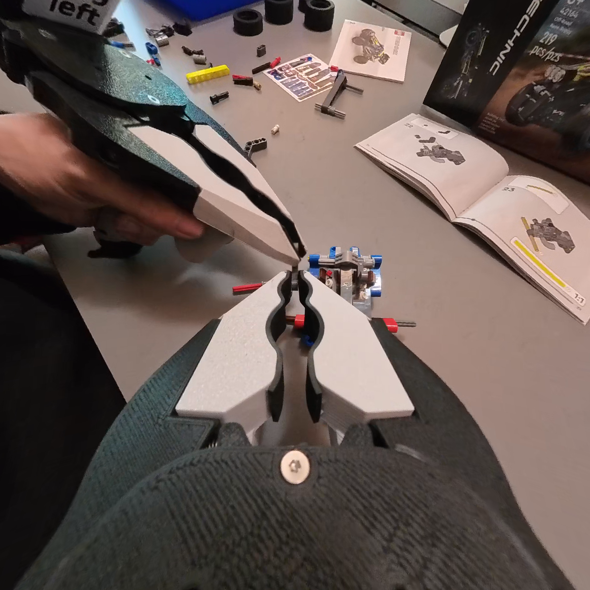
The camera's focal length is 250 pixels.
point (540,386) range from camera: 184 millimetres.
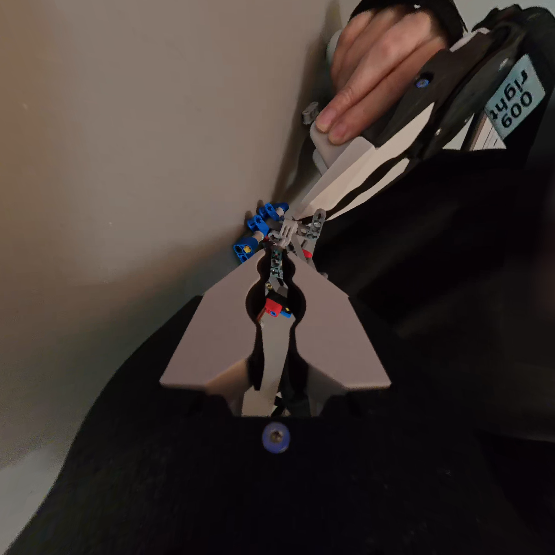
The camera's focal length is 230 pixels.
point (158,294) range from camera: 113 millimetres.
